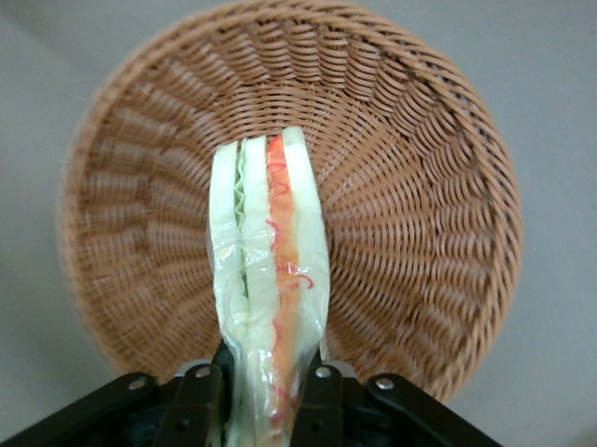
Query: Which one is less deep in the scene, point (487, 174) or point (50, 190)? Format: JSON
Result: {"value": "point (487, 174)"}
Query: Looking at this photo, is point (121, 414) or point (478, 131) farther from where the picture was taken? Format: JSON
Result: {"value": "point (478, 131)"}
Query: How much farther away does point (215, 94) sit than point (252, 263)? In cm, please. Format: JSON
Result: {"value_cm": 11.3}
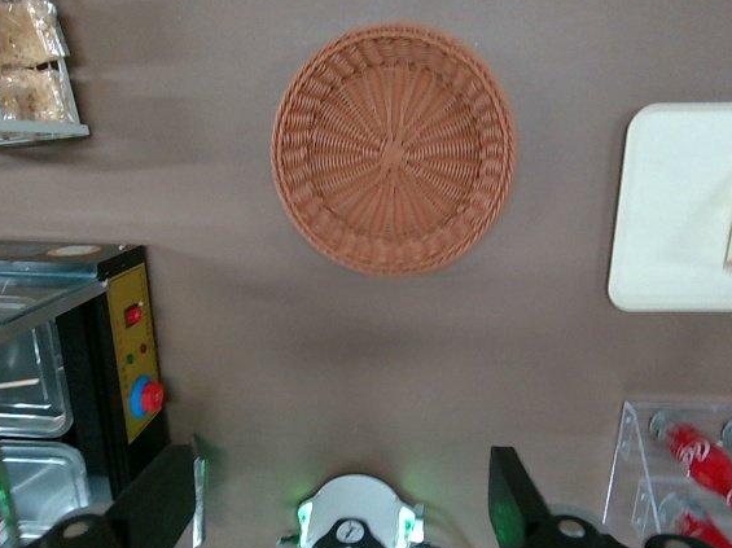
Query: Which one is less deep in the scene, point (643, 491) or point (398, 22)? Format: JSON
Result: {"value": "point (398, 22)"}
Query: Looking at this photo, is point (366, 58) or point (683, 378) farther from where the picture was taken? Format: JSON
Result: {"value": "point (683, 378)"}
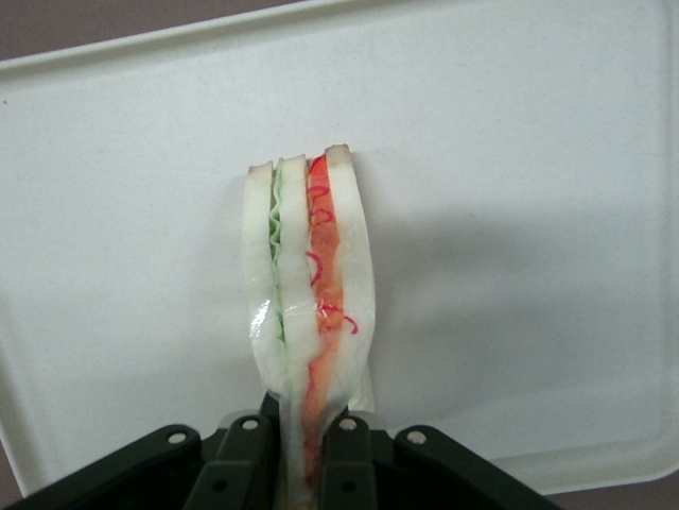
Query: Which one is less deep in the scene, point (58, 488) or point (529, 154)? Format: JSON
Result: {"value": "point (58, 488)"}
